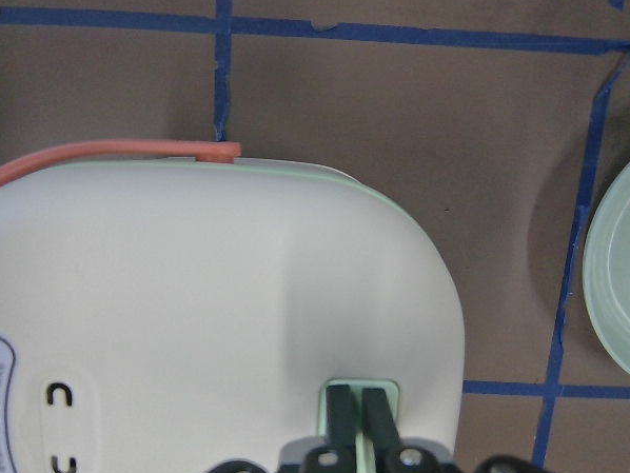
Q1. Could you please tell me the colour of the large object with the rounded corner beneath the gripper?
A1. It is white.

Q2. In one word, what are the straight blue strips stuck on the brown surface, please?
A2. Tape

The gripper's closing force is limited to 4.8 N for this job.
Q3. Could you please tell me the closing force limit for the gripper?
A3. The closing force limit is 4.8 N.

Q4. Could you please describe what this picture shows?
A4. A large white object with a rounded corner and a reddish-orange bar sits below a gripper on a brown surface marked with blue tape, with part of a pale round dish at the right.

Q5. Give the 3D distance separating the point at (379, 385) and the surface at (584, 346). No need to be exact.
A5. The distance is about 26 centimetres.

